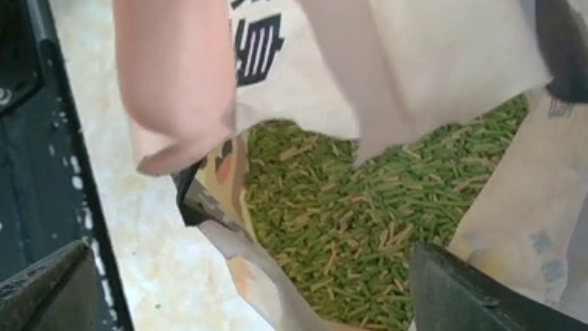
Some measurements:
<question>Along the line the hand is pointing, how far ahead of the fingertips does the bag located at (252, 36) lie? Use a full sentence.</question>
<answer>In the gripper's forward direction, the gap from the tips to the bag located at (252, 36) measures 4.4 cm.</answer>
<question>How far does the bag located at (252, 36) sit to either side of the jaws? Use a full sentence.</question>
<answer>The horizontal offset in the image from the tool tip to the bag located at (252, 36) is 0.1 cm to the left.</answer>
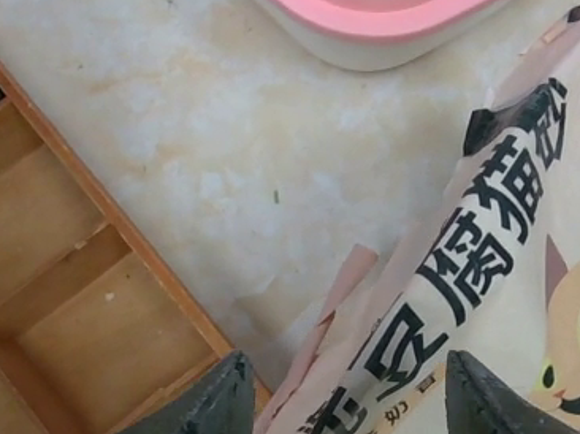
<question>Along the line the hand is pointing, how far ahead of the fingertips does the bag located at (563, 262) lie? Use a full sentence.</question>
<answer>In the gripper's forward direction, the gap from the tips to the bag located at (563, 262) measures 5.3 cm.</answer>
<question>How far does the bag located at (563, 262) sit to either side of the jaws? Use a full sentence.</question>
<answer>The horizontal offset in the image from the tool tip to the bag located at (563, 262) is 6.8 cm to the right.</answer>
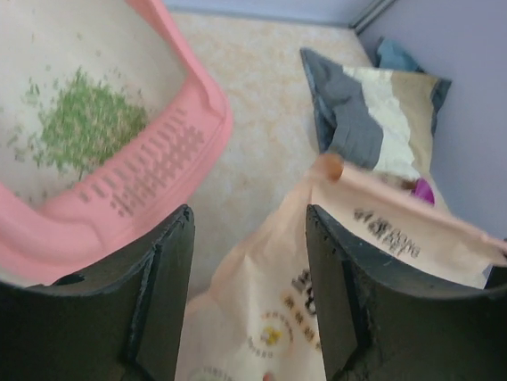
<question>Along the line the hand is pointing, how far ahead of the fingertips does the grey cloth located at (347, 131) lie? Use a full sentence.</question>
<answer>In the gripper's forward direction, the gap from the tips to the grey cloth located at (347, 131) measures 32.3 cm.</answer>
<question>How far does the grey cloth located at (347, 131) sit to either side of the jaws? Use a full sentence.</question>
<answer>The horizontal offset in the image from the tool tip to the grey cloth located at (347, 131) is 15.4 cm to the right.</answer>
